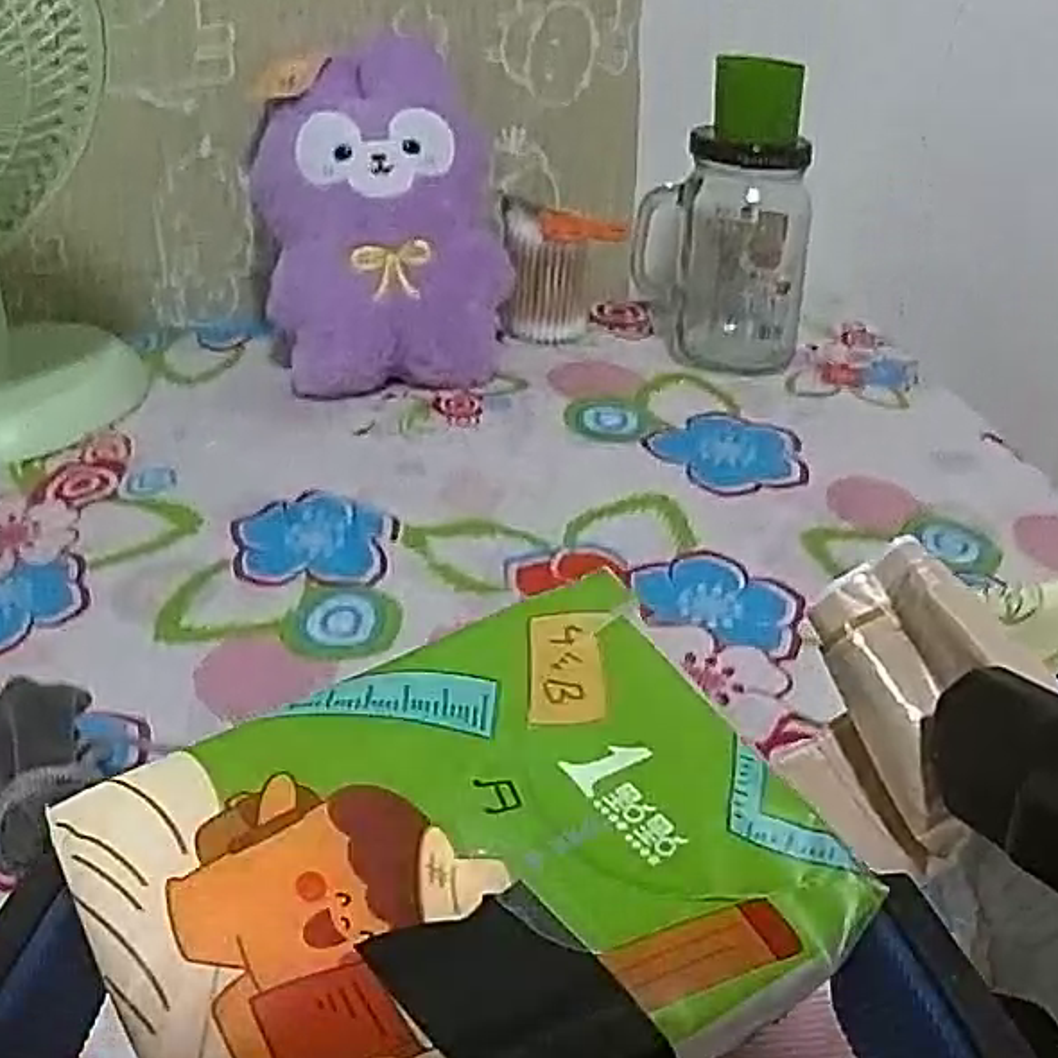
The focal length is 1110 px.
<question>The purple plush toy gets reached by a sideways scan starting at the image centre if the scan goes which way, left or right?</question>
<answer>Left.</answer>
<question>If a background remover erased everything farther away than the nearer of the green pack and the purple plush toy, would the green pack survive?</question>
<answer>Yes.</answer>
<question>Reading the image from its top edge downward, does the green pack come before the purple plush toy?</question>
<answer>No.</answer>
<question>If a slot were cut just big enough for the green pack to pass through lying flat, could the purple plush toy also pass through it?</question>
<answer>No.</answer>
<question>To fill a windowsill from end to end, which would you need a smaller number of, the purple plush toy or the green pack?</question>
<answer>The purple plush toy.</answer>
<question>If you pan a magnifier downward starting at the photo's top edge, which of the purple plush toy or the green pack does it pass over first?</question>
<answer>The purple plush toy.</answer>
